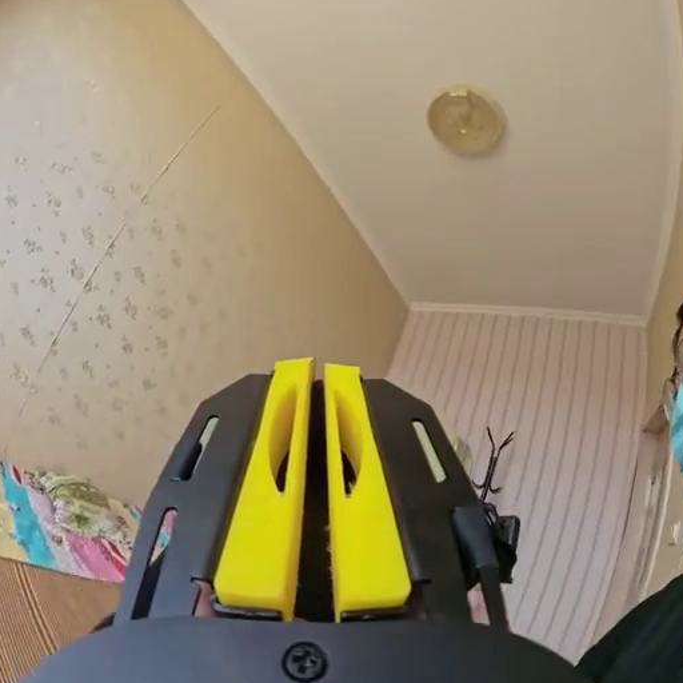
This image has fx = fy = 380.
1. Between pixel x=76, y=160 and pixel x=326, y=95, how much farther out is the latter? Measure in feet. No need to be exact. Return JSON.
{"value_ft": 2}
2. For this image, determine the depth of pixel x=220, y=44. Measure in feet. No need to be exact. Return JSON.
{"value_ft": 7}
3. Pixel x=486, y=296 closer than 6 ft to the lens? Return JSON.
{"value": false}
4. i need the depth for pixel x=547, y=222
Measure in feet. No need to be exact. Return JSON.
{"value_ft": 8}
